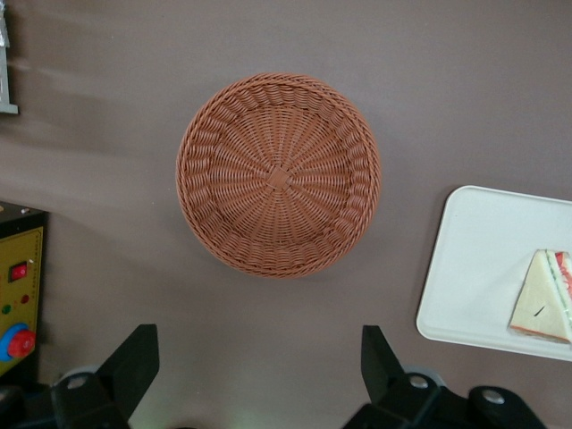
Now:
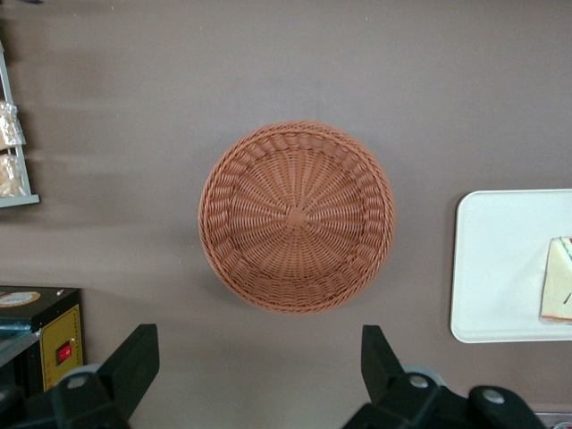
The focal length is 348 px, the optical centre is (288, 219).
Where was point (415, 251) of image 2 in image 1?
[395, 236]
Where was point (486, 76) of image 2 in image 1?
[505, 65]
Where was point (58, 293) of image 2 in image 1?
[22, 211]
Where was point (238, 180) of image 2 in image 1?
[225, 128]
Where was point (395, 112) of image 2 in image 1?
[402, 86]
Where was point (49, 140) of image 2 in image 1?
[36, 50]
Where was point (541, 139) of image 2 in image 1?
[548, 144]
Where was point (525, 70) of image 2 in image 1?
[547, 66]
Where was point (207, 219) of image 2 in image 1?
[186, 162]
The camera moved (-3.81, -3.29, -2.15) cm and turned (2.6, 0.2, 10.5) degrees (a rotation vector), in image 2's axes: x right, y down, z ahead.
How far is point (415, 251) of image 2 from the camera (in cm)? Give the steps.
Same point in image 1: (395, 236)
Lens distortion: small
Corrected for the turn = (395, 236) rotated by (-2.6, -0.2, -10.5) degrees = (397, 232)
Shift in y = 232 − 251 = -19 px
Pixels from centre = 232 − 219 = 13 px
Depth = (focal length × move down − pixels from centre × move ahead) ÷ shift = (348 × (-3.29) − 13 × (-2.15)) ÷ (-19) = (-1144.92 − (-27.95)) ÷ (-19) = -1116.97 ÷ (-19) = 58.8 cm
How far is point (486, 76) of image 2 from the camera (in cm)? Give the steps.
Same point in image 1: (505, 65)
Lens distortion: small
Corrected for the turn = (505, 65) rotated by (-2.6, -0.2, -10.5) degrees = (469, 48)
Shift in y = 48 − 76 = -28 px
Pixels from centre = 48 − 219 = -171 px
Depth = (focal length × move down − pixels from centre × move ahead) ÷ shift = (348 × (-3.29) − (-171) × (-2.15)) ÷ (-28) = (-1144.92 − 367.65) ÷ (-28) = -1512.57 ÷ (-28) = 54.0 cm
